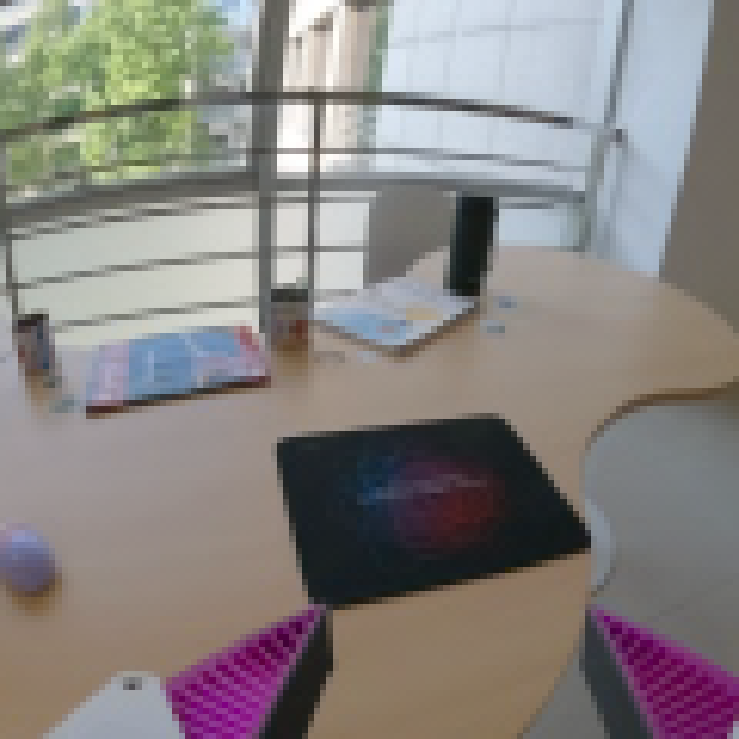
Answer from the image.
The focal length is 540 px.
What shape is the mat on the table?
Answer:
Rectangular with rounded corners
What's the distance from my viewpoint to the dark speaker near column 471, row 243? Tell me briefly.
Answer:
Looks like 104.6 centimetres.
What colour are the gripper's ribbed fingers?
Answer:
The ribbed fingers are bright magenta.
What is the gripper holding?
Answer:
Nothing
